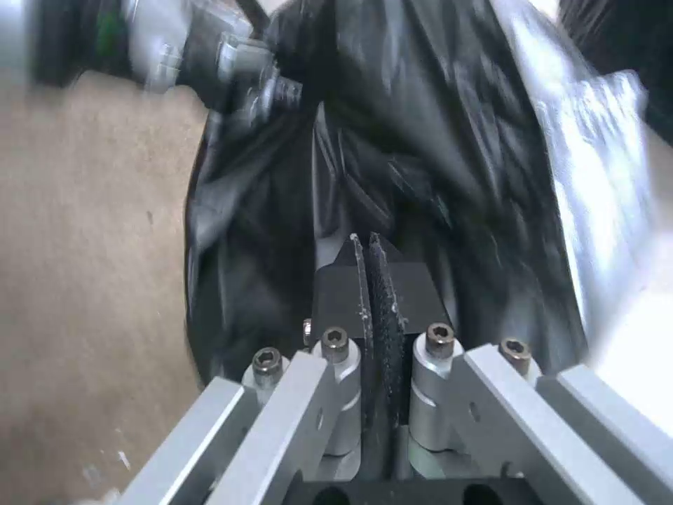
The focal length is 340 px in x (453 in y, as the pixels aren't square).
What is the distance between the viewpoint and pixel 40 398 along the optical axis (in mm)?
451

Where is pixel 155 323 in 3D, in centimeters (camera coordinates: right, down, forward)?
(-28.0, 8.1, 52.3)

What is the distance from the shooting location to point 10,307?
489mm

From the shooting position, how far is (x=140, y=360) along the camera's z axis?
0.496 meters

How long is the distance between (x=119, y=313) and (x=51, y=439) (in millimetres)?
142

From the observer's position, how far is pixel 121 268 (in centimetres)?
54.7

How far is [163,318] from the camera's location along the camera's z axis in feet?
1.737

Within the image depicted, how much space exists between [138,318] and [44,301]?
0.436 ft

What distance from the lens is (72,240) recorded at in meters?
0.549

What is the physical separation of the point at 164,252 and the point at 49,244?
0.171m

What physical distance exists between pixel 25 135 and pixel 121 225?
0.235m

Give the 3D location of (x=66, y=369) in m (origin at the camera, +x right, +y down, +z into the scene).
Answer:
(-0.379, 0.121, 0.471)

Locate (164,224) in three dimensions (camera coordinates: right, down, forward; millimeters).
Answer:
(-306, -39, 600)

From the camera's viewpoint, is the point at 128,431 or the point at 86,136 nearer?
the point at 128,431

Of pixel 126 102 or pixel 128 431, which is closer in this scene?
pixel 128 431

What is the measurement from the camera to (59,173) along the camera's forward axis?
0.595 meters

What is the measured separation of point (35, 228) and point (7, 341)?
0.146m

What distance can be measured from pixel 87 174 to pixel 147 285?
0.213 metres

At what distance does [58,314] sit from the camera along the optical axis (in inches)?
19.60

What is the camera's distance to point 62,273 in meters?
0.523
